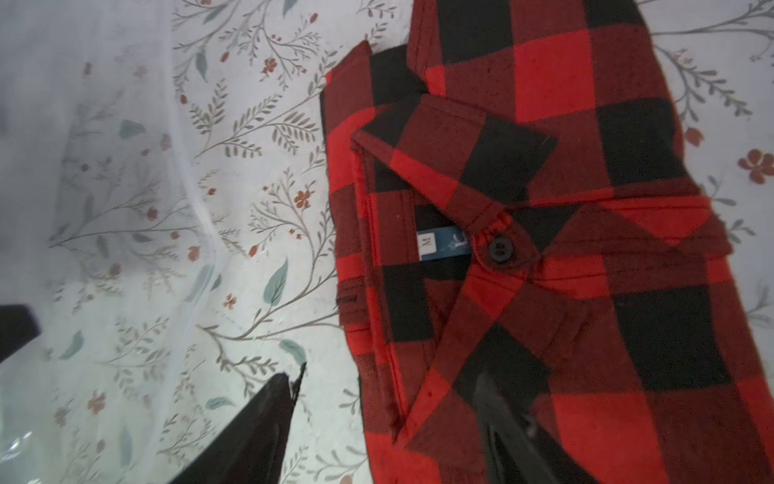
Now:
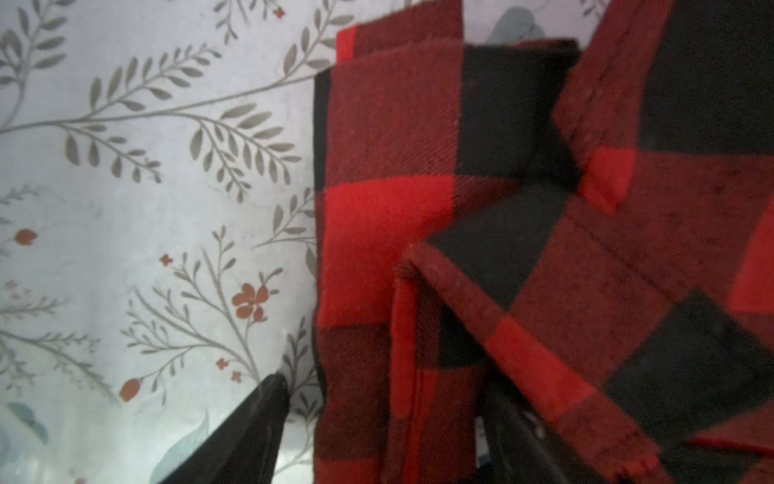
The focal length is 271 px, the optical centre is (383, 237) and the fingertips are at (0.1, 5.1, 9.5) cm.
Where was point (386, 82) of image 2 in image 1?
[343, 82]
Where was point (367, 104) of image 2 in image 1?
[337, 94]
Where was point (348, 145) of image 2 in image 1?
[333, 114]
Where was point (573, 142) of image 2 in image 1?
[416, 72]
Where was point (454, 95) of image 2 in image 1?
[367, 76]
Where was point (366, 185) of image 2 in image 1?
[343, 123]
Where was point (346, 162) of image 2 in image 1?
[333, 121]
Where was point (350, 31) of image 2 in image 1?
[333, 66]
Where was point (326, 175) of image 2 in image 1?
[326, 129]
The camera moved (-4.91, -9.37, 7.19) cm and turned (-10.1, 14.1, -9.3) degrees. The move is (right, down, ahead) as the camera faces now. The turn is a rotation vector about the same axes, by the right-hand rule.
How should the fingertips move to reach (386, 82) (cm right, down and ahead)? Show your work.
Match in image 1: (343, 82)
Lens distortion: small, but non-square pixels can throw off triangulation
Depth ~ 8.4 cm
Right of the camera ~ 0.1 cm
Down from the camera ~ -4.5 cm
Offset = (right, down, depth) - fingertips = (0.1, -4.5, 8.4) - (0.1, 5.1, 9.5) = (0.0, -9.6, -1.1) cm
Would closing now pinch that exact spot? no
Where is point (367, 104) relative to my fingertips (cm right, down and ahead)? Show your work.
Match in image 1: (337, 94)
Lens distortion: small, but non-square pixels can throw off triangulation
Depth ~ 8.5 cm
Right of the camera ~ -0.5 cm
Down from the camera ~ -3.9 cm
Offset = (right, down, depth) - fingertips = (-0.5, -3.9, 8.5) - (0.1, 5.1, 9.5) = (-0.6, -9.0, -1.0) cm
Would closing now pinch that exact spot? no
